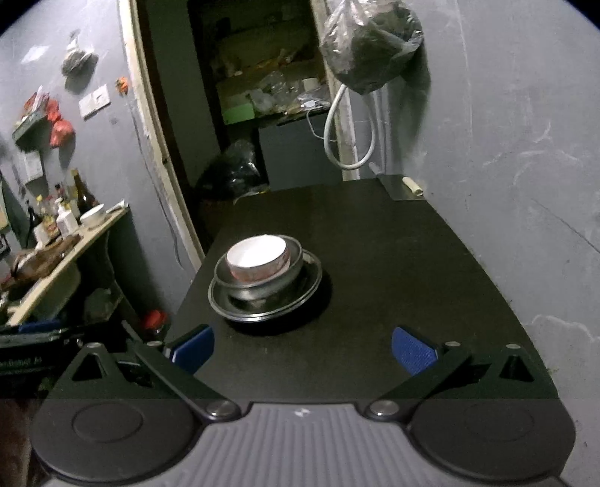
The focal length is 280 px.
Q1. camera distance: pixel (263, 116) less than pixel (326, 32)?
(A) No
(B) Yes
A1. (A) No

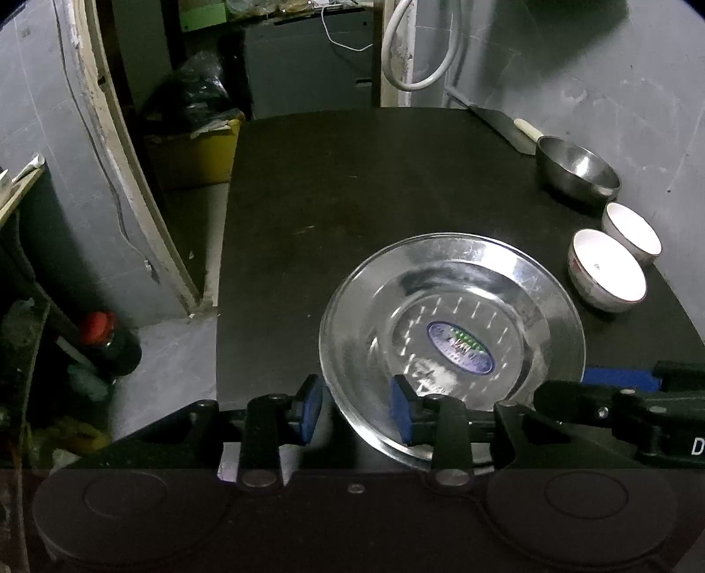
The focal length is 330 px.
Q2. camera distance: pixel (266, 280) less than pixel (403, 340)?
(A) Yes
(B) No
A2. (B) No

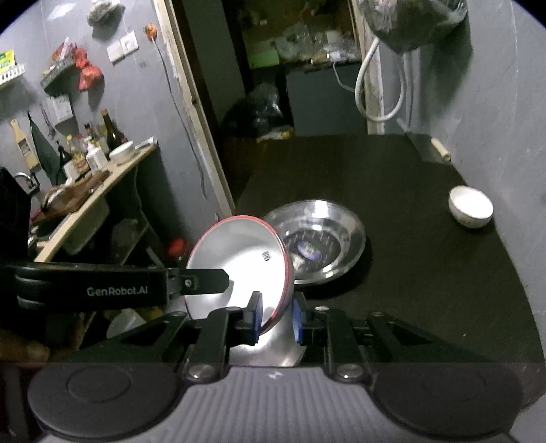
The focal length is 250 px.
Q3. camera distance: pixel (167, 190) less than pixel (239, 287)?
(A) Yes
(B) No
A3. (B) No

